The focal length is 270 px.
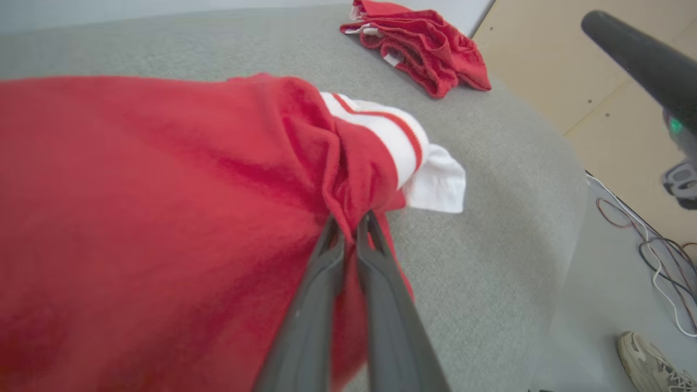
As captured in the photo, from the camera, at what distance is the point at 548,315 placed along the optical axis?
18.5cm

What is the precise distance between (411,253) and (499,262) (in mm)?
76

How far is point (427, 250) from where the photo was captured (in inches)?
6.99

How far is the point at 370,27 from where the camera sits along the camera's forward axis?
1.002 feet

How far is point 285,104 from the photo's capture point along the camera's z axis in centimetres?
12.7

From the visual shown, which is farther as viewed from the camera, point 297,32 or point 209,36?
point 297,32

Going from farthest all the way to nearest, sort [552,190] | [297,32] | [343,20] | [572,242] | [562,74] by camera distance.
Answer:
1. [562,74]
2. [343,20]
3. [297,32]
4. [552,190]
5. [572,242]

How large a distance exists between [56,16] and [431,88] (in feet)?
1.237

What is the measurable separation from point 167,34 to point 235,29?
0.063 m

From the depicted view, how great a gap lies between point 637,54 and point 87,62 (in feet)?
1.174

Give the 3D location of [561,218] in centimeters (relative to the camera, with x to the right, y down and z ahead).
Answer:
(20.8, 3.1, 25.1)

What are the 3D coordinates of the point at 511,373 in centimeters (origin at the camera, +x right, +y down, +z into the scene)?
(9.8, 11.1, 15.1)

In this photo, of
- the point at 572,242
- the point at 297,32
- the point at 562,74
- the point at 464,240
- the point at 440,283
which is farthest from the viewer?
the point at 562,74

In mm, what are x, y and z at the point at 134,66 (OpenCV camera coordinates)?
(-157, -89, 191)

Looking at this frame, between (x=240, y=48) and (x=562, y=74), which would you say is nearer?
(x=240, y=48)

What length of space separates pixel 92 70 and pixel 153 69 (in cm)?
3.8

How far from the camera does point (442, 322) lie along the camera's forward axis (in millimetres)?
155

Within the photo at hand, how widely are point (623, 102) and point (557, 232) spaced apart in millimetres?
1027

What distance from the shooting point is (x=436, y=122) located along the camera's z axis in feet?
0.890

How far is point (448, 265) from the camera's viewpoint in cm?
17.7

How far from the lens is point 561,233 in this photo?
0.239m

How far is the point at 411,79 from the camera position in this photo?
307mm

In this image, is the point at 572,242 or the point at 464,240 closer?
the point at 464,240
